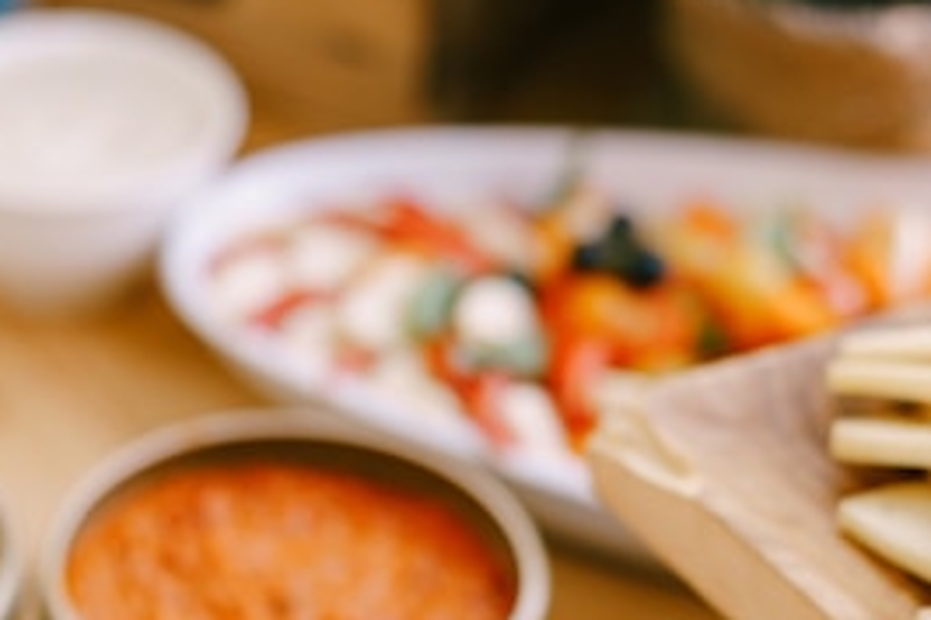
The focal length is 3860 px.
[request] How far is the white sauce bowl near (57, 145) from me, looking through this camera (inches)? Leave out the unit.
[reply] 53.9
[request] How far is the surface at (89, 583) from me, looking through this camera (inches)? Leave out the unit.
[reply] 45.2
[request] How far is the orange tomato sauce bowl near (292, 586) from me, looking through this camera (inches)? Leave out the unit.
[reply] 44.9
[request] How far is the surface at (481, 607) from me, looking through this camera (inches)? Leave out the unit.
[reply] 44.7
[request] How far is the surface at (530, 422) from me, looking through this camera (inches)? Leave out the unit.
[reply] 48.7
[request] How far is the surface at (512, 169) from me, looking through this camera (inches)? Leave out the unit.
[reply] 53.0
